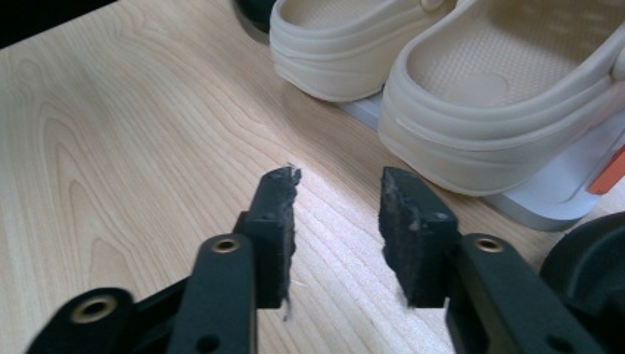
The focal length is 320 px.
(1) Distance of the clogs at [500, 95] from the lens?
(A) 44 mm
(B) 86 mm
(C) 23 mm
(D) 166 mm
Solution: D
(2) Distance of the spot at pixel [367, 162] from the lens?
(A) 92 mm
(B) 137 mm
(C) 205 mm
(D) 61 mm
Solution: C
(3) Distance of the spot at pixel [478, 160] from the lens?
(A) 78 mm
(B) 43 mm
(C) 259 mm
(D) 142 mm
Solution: D
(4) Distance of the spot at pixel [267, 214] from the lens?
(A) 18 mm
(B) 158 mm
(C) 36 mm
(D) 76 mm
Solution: D
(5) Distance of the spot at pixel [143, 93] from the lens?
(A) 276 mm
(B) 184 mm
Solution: A
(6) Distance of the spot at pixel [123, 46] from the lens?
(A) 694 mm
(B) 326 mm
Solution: B
